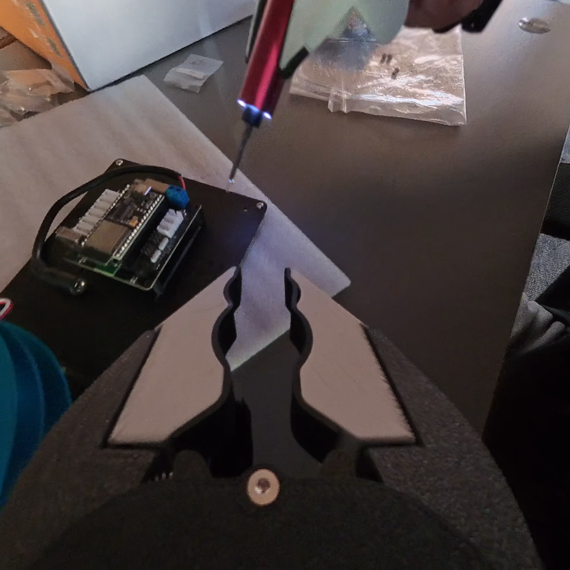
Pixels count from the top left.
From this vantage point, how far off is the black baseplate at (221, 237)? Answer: about 20.1 cm
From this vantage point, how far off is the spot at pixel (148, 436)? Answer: about 6.0 cm
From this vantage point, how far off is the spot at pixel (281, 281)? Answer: about 19.7 cm
